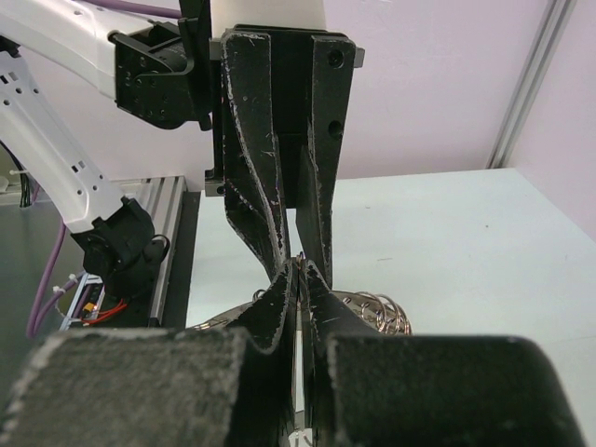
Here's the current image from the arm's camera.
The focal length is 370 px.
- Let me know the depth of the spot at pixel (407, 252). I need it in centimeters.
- 62.1 cm
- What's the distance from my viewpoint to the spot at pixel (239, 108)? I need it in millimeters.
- 168 mm
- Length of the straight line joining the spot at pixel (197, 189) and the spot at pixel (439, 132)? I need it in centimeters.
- 53.9 cm
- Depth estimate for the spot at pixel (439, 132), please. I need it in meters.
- 0.785 m
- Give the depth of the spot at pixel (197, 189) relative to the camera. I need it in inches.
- 31.5 in
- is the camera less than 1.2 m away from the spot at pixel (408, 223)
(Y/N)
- Y
